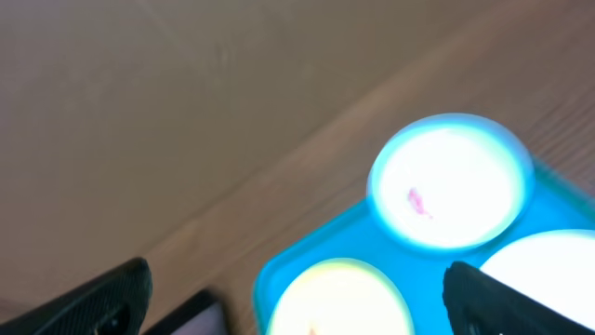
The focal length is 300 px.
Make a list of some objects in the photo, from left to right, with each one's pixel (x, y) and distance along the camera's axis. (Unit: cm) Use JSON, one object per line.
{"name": "white round plate", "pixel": [335, 296], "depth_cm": 41.2}
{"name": "white round plate", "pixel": [442, 181], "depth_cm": 41.6}
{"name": "blue tray", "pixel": [555, 204], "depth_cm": 34.4}
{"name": "white round plate", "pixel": [555, 269], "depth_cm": 30.8}

